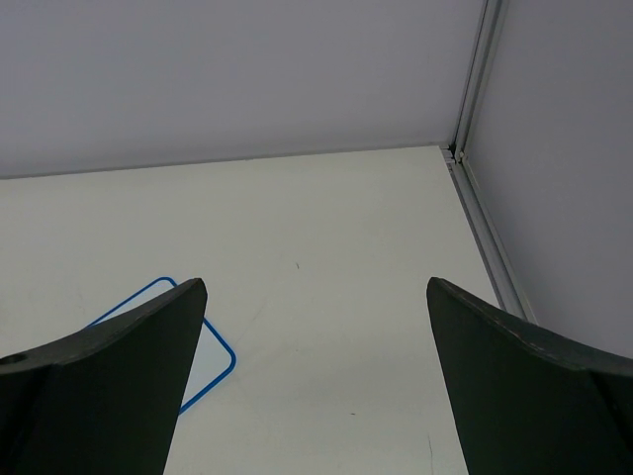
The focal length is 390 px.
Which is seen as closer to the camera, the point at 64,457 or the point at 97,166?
the point at 64,457

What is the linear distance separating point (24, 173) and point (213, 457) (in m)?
0.786

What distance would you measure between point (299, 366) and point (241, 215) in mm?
312

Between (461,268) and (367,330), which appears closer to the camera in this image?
(367,330)

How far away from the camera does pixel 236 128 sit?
30.67 inches

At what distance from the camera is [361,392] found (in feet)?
1.587

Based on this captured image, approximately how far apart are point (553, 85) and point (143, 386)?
56.8 cm

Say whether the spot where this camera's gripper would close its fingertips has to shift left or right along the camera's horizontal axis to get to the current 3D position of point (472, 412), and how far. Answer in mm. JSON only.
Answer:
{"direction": "right", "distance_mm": 45}

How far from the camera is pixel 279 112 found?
2.475 ft

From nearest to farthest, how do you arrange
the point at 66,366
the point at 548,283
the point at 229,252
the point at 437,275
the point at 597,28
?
the point at 66,366 → the point at 597,28 → the point at 548,283 → the point at 437,275 → the point at 229,252

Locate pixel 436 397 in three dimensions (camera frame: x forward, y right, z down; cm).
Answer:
(47.3, 14.7, 19.0)

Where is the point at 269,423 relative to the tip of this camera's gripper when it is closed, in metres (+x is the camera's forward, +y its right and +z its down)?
(0.319, -0.057, 0.202)

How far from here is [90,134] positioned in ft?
2.574

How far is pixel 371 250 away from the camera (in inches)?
24.72

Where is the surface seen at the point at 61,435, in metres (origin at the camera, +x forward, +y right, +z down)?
(0.069, -0.046, 0.035)

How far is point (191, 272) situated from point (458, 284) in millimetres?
419

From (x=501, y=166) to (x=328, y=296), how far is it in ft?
1.185

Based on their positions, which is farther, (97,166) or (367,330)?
(97,166)

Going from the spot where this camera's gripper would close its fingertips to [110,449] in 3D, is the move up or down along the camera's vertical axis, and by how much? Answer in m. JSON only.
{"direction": "down", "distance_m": 0.028}

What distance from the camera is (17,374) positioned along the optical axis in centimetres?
5.9

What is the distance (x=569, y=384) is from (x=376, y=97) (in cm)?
73.8

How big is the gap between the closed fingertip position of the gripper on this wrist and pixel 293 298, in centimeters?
43.7

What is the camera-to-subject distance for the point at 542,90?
510mm

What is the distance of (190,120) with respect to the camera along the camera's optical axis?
76.4 cm

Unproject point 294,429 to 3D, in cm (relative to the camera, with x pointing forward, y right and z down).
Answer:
(46.1, -2.8, 22.5)

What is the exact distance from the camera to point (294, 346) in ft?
1.740

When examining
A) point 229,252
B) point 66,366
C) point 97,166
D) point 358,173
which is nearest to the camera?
point 66,366
